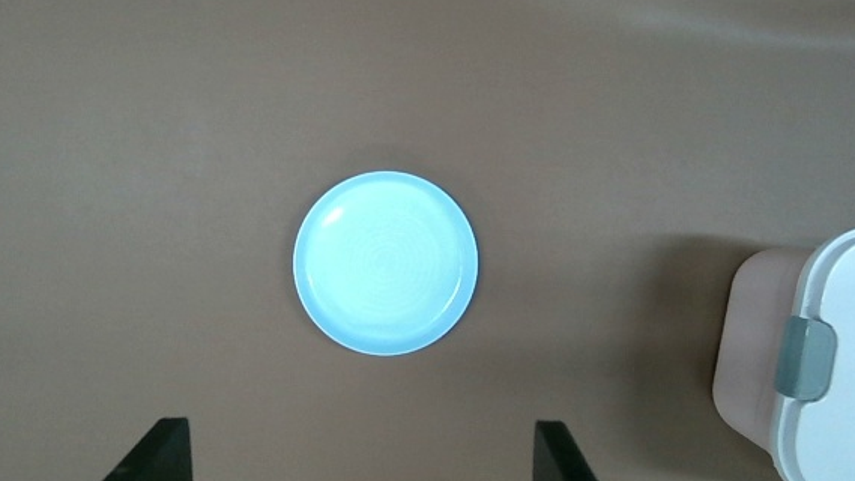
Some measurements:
Looking through the camera, the light blue plate is about 60.1 cm away.
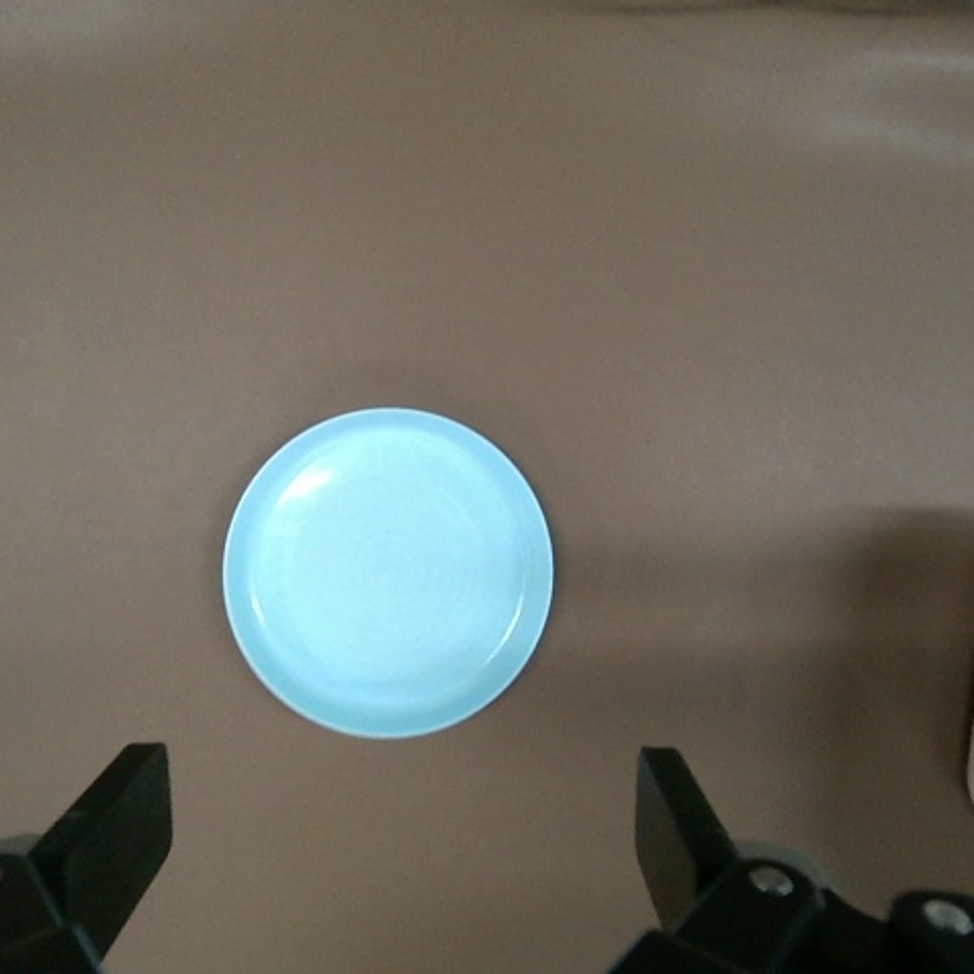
Looking through the camera, the light blue plate is about 46.1 cm away.
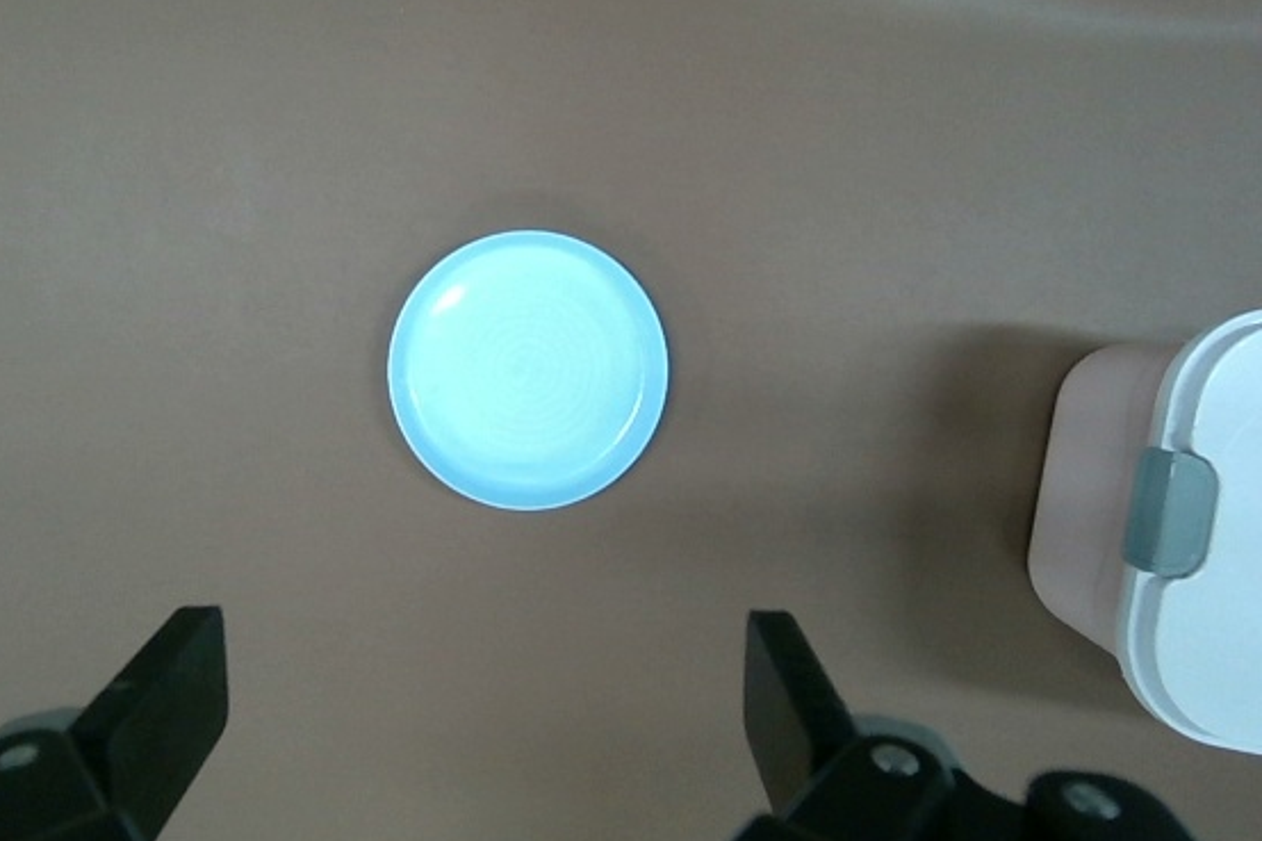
Looking through the camera, the light blue plate is about 60.0 cm away.
